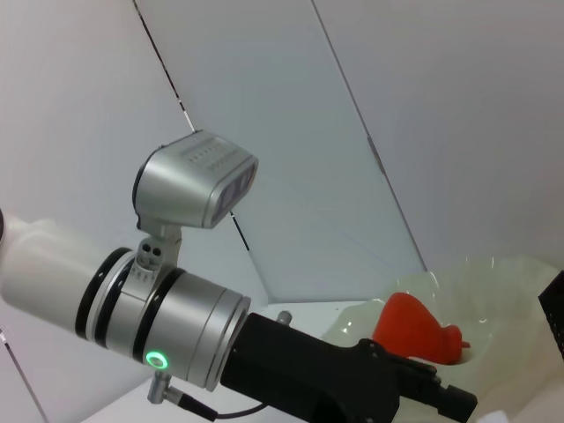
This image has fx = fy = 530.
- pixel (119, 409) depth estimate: 76.9 cm
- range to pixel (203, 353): 30.0 cm
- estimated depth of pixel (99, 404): 82.8 cm
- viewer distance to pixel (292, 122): 72.5 cm
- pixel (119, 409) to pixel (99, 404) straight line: 7.8 cm
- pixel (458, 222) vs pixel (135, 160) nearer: pixel (458, 222)
